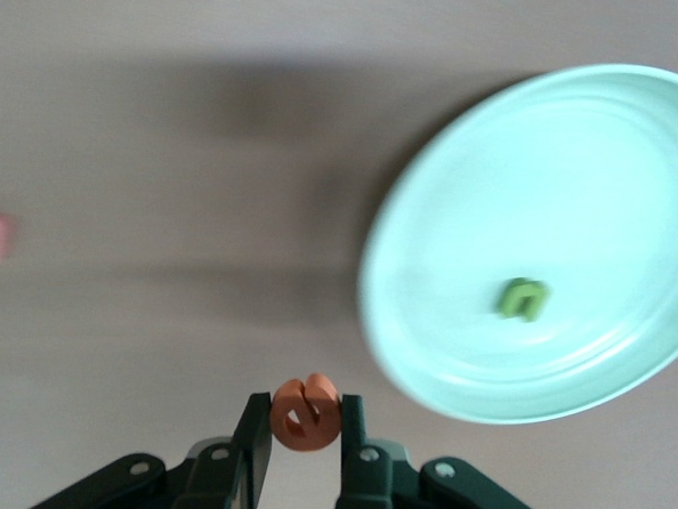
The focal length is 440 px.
Quick one: the point at (267,22) nearer the lens than the point at (11,430)? Reply YES or NO.
YES.
For this image, determine the depth of the point at (656,51). Round it.
It's 20 centimeters away.
Length of the straight line joining the point at (363,151) and the point at (63,7)? Round it.
Roughly 14 centimeters.
Find out if the point at (242,199) is farther than 49 centimeters from the camera
Reply YES or NO.
NO.
How far does the camera sit from the point at (63,7)? Round it.
Around 18 centimeters.
Can you tell how far the point at (259,57) is from the camera? Round it.
About 19 centimeters.
